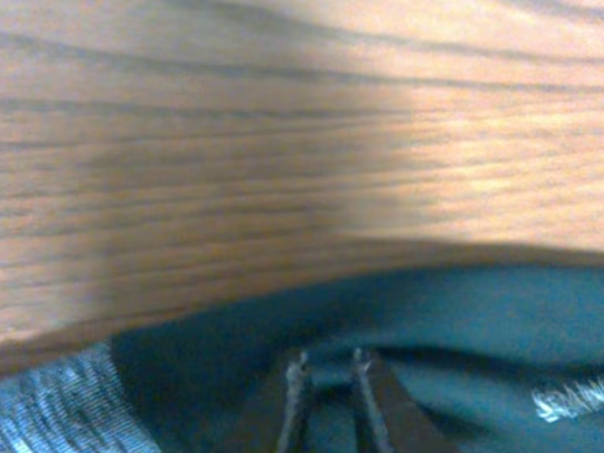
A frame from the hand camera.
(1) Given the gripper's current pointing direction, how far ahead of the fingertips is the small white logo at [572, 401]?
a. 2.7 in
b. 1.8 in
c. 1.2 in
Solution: c
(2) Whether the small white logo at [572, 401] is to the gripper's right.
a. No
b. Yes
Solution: b
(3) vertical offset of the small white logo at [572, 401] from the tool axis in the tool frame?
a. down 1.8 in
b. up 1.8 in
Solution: a
